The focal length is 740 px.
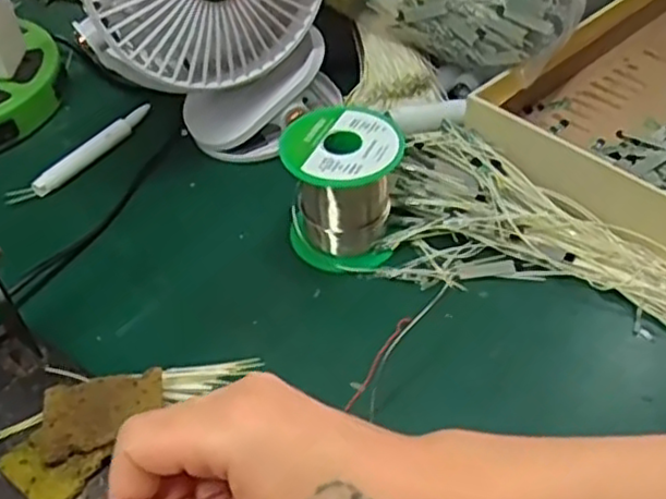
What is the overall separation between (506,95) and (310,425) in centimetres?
34.2

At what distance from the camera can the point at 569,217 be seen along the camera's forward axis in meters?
0.440

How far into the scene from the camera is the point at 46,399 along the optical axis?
14.41 inches

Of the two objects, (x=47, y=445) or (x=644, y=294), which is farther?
(x=644, y=294)

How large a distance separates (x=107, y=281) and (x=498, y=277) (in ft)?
0.765

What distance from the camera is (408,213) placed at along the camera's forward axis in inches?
18.19

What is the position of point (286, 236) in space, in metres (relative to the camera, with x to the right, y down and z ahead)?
(-0.029, -0.008, 0.461)

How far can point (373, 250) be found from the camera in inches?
17.72

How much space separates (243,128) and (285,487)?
1.089ft

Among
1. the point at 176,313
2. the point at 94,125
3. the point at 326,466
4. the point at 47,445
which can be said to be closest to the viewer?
the point at 326,466

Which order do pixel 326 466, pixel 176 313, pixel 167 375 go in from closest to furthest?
pixel 326 466 → pixel 167 375 → pixel 176 313

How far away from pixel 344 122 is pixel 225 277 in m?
0.116

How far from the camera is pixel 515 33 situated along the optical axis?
498 millimetres

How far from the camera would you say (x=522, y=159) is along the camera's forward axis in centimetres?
47.8

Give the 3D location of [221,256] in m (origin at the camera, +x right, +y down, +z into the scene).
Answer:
(-0.068, 0.004, 0.460)

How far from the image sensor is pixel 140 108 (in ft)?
1.829

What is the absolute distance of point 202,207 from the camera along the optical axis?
49.6 centimetres

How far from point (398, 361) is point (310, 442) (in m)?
0.150

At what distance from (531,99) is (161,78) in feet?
0.863

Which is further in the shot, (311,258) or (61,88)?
(61,88)

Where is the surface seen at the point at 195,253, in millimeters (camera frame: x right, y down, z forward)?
(-85, 2, 464)

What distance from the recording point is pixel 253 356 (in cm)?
40.2

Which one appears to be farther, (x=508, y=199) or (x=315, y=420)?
(x=508, y=199)
